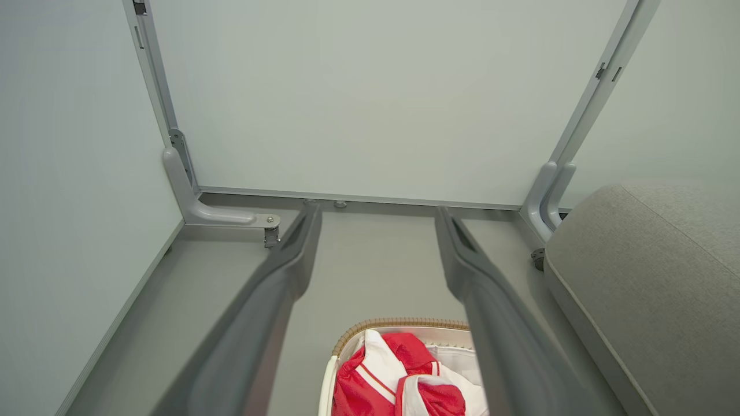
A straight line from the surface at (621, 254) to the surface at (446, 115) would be 0.444 m long.
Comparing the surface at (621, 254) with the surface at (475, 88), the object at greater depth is the surface at (475, 88).
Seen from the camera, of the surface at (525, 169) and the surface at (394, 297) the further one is the surface at (525, 169).
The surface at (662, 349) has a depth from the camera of 0.390 m.
